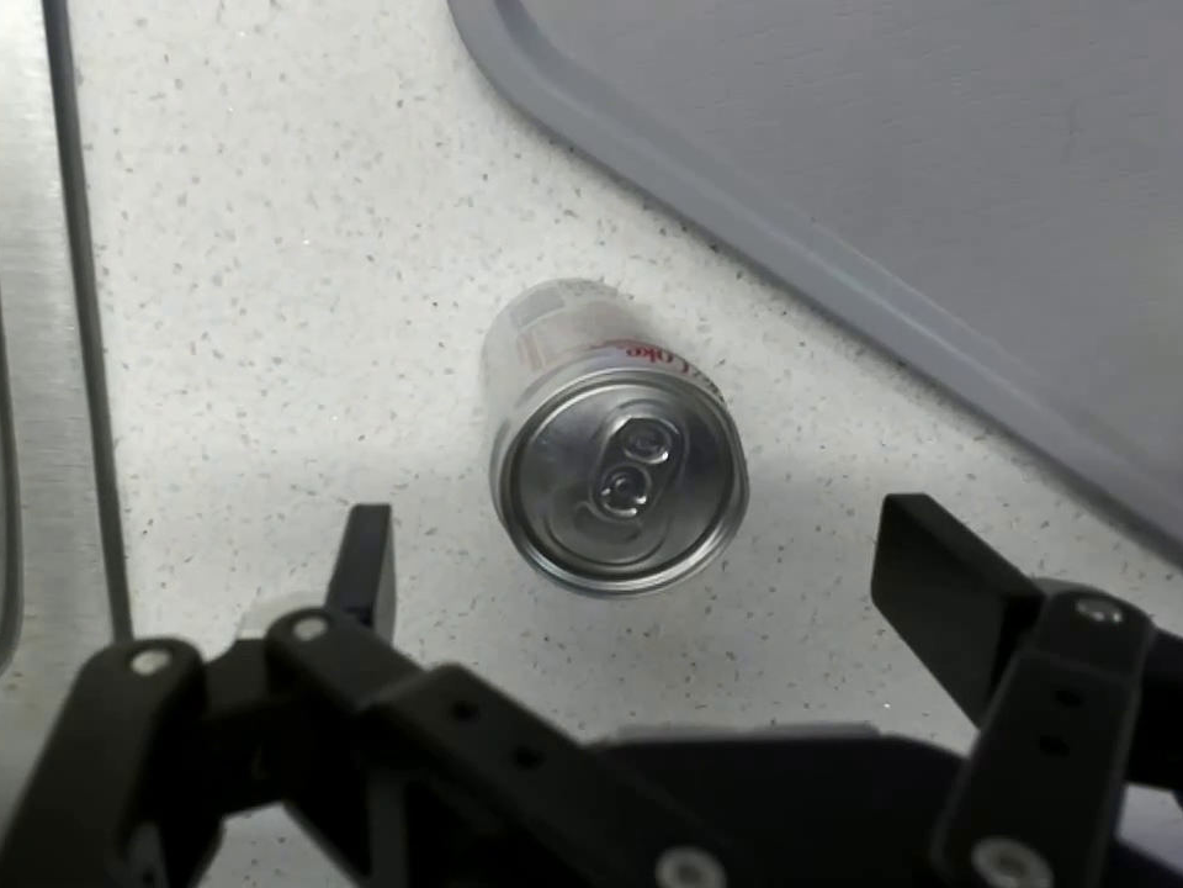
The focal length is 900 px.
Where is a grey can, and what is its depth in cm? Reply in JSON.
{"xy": [620, 476], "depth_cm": 19.3}
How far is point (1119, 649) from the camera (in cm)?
11.0
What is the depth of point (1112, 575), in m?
0.321
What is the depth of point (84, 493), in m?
0.297
